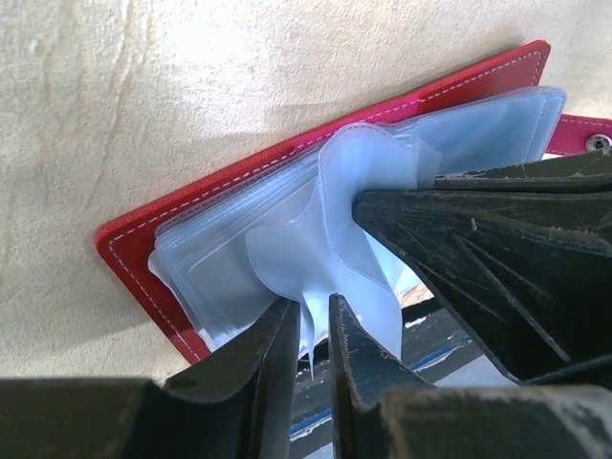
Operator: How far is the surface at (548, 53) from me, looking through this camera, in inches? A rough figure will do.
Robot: Estimated at 6 inches.
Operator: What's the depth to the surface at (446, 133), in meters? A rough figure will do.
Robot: 0.14 meters from the camera.
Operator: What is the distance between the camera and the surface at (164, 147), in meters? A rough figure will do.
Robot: 0.10 meters.
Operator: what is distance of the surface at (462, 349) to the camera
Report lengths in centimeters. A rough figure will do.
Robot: Roughly 33 centimeters from the viewpoint.
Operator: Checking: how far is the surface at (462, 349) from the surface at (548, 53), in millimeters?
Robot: 248 millimeters or so.
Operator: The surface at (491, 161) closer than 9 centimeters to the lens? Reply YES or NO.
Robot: NO
